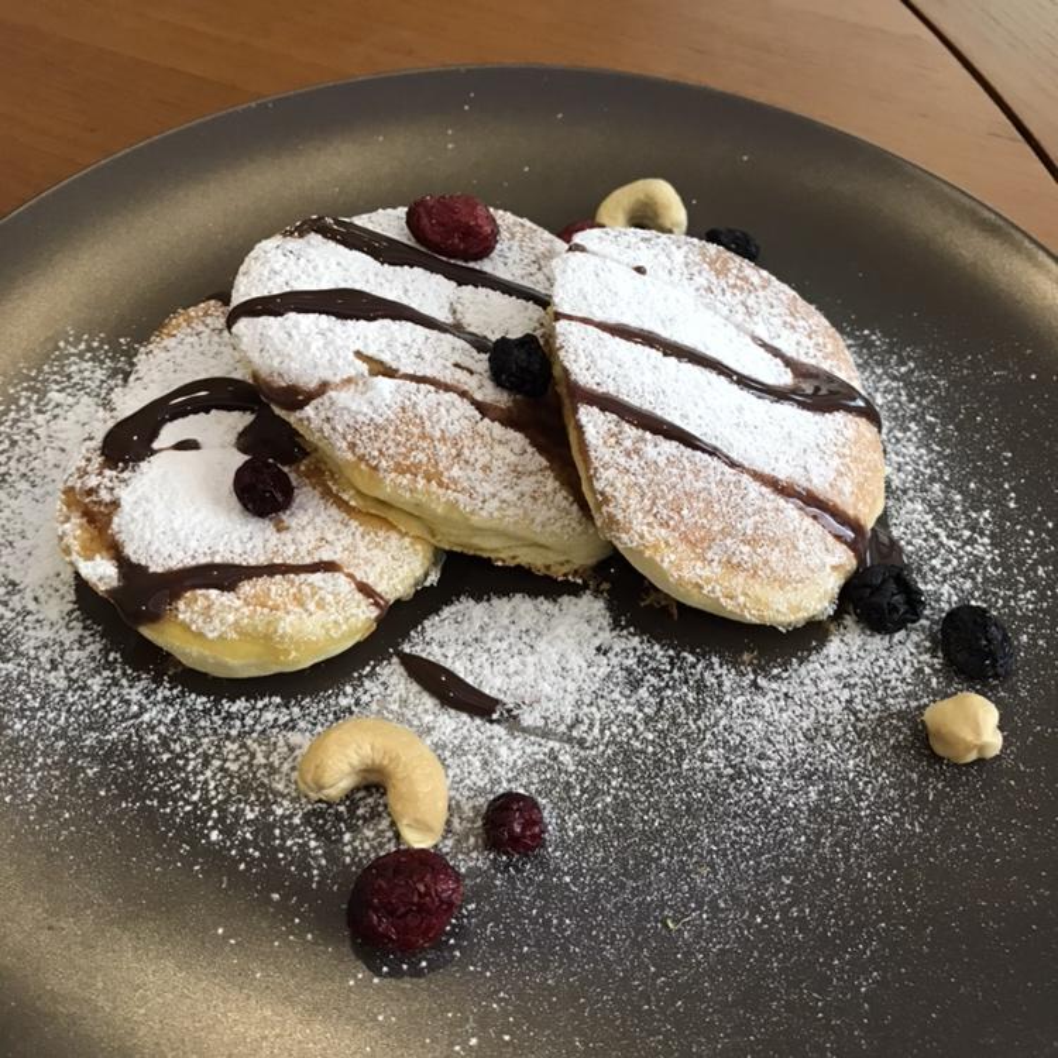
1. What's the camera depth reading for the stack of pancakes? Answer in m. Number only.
0.298
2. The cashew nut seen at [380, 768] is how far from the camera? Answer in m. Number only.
0.285
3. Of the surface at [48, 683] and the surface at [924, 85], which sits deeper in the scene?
surface at [924, 85]
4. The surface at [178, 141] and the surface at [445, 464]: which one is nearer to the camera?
surface at [445, 464]
